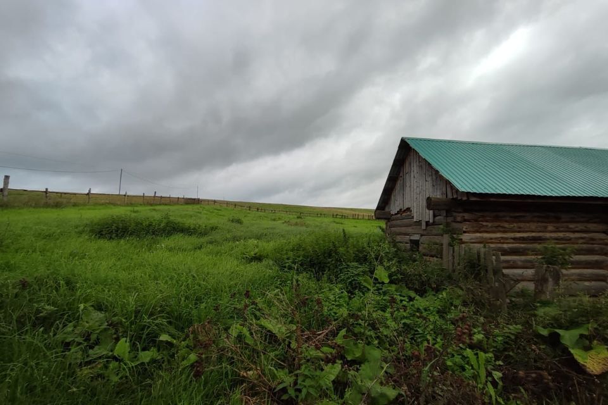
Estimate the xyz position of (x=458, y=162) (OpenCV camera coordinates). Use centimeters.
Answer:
(504, -131, 914)

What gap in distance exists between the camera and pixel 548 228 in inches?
316

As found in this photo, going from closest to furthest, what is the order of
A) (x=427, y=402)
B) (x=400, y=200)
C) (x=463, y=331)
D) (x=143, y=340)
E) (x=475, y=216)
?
(x=427, y=402) < (x=463, y=331) < (x=143, y=340) < (x=475, y=216) < (x=400, y=200)

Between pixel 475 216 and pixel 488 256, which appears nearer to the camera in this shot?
pixel 488 256

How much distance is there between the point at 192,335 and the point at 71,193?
124 ft

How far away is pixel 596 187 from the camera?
8.20 metres

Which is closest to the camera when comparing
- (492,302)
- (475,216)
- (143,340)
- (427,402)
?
(427,402)

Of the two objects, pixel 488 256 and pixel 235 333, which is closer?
pixel 235 333

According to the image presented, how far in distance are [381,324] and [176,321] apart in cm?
322

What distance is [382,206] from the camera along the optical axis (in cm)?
1316

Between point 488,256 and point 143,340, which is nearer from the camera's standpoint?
point 143,340

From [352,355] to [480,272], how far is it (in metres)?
4.13

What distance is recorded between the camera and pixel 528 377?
288 cm

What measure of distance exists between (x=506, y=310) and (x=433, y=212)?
434 cm

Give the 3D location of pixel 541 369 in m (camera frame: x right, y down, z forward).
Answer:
(2.65, 1.86, 3.13)

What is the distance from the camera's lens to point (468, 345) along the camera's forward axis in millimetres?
3900

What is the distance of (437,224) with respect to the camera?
841 centimetres

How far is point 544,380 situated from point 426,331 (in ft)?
5.25

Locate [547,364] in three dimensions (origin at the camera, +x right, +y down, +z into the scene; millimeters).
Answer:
(2640, 1761, 3043)

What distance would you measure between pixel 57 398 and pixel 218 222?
17.9 m

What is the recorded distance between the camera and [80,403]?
2.57 metres

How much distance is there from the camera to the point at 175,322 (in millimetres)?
4320

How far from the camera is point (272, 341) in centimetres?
395
